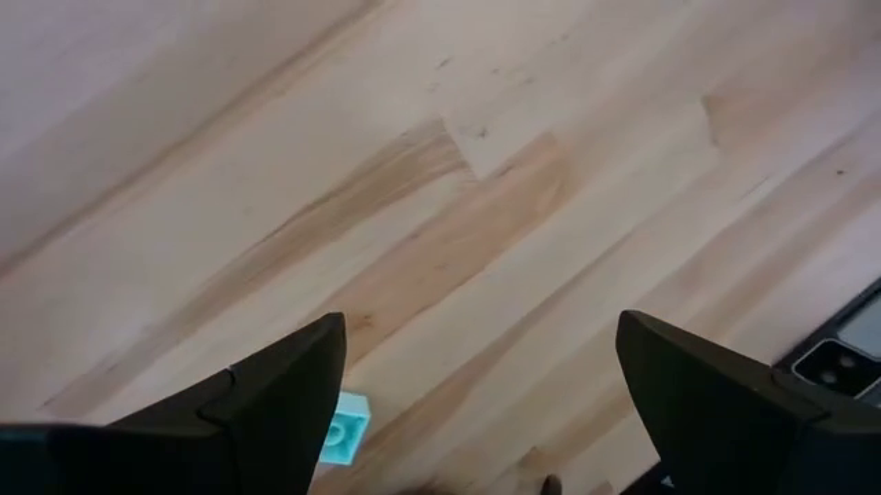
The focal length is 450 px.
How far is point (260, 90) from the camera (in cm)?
20.0
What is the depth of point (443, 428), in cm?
28.0
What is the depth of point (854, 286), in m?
0.353
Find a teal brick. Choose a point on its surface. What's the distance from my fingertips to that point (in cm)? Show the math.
Where the fingertips would meet: at (485, 329), depth ≈ 11.0 cm
Teal brick: at (344, 429), depth ≈ 23.7 cm
Forward = object depth - fingertip depth = 23.7 - 11.0 = 12.7 cm
Right of the fingertips ≈ -6.3 cm
Down from the fingertips ≈ 7.6 cm
Straight-line distance = sqrt(forward^2 + right^2 + down^2) = sqrt(12.7^2 + (-6.3)^2 + 7.6^2) = 16.1 cm
